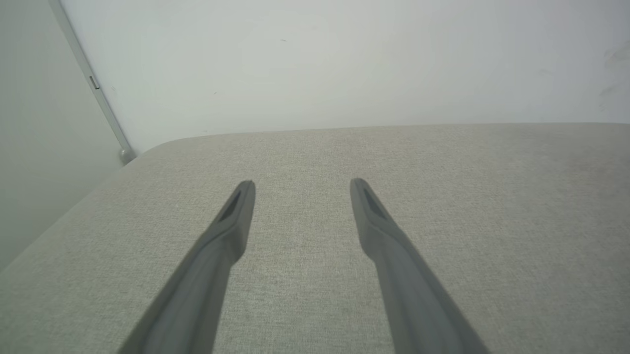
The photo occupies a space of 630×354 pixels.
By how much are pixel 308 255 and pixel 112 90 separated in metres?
0.827

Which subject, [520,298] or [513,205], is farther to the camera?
[513,205]

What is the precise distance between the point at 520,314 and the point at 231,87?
714 mm

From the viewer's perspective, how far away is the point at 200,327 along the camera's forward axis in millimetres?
60

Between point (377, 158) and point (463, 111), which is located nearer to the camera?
point (377, 158)

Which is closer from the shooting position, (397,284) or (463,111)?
(397,284)

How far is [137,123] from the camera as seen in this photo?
0.752m

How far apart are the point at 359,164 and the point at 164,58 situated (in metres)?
0.625

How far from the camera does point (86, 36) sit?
0.612m

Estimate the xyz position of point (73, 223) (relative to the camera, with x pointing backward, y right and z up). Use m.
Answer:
(-0.303, -0.322, -0.072)

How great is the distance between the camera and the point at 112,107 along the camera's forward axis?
0.726 meters

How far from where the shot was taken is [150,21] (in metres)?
0.585

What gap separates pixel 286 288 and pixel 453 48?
2.123 feet

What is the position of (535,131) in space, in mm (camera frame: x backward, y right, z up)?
(-426, 407, 72)

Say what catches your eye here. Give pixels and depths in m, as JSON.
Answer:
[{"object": "grey vertical strip", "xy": [94, 83], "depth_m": 0.671}]

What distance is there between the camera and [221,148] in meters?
0.448

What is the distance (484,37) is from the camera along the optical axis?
1.808ft

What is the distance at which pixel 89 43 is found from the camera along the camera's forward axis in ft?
2.040
